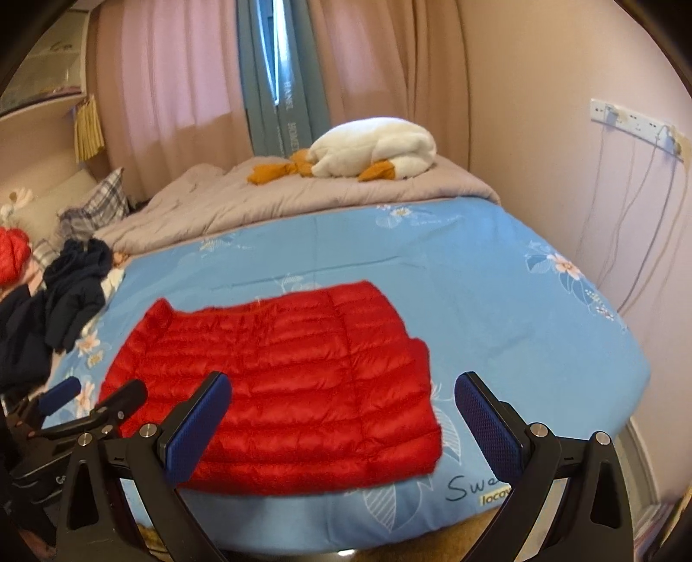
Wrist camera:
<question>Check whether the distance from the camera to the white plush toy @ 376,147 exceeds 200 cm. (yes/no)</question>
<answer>No</answer>
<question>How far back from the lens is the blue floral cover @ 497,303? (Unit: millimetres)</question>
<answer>About 415 mm</answer>
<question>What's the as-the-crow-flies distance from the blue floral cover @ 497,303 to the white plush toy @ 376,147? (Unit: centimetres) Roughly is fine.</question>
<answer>About 67 cm</answer>
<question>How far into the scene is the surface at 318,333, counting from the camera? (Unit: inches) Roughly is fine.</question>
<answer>About 12 in</answer>
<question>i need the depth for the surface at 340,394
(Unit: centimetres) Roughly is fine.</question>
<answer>About 24 cm</answer>
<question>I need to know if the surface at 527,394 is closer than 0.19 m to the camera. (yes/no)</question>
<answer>No</answer>
